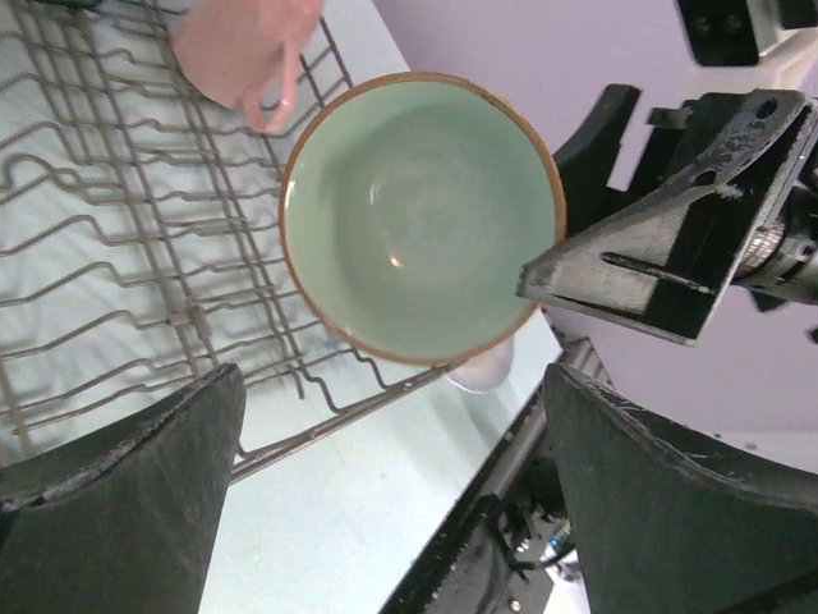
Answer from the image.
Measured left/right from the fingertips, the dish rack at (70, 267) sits 19 cm left.
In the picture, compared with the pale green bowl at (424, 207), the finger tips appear lower.
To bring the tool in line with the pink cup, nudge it left.
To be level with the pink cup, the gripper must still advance 33 cm.
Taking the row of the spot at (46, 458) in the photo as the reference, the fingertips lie above it.
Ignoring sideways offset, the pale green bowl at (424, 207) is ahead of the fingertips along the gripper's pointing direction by 11 cm.
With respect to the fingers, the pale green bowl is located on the right.
